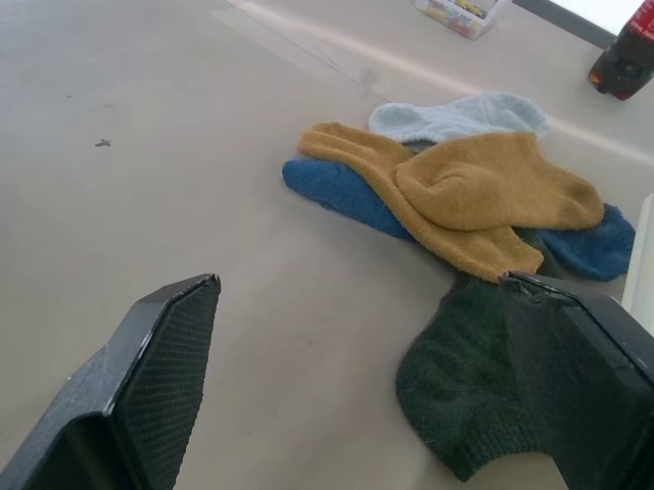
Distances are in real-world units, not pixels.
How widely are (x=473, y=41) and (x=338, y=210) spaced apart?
1.187ft

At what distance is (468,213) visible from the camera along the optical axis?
0.846 ft

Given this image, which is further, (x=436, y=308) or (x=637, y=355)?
(x=436, y=308)

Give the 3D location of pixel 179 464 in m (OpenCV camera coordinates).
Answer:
(-0.026, 0.041, 0.074)

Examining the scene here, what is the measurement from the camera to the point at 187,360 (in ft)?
0.262

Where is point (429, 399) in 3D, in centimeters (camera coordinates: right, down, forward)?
(5.3, 7.4, 19.3)

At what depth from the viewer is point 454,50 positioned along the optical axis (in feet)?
1.510

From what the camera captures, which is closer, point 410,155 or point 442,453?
point 442,453

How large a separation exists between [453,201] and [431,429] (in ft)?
0.460

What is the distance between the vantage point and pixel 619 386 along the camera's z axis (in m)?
0.059

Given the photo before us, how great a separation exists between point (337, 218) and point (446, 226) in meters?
0.069

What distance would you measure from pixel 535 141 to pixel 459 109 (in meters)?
0.074

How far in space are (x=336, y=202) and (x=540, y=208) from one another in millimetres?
152

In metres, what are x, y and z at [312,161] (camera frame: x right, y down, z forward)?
(-0.005, -0.057, 0.274)

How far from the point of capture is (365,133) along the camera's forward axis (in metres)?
0.292

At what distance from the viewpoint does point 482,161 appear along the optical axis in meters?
0.289

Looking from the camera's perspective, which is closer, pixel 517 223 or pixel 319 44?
pixel 517 223

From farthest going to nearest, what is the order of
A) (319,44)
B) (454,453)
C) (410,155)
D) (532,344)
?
(319,44) → (410,155) → (454,453) → (532,344)

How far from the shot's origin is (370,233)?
265 mm

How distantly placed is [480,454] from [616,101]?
504mm

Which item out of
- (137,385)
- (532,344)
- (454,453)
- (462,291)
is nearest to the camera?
(137,385)

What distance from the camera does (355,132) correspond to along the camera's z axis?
11.49 inches

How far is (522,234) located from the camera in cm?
27.6
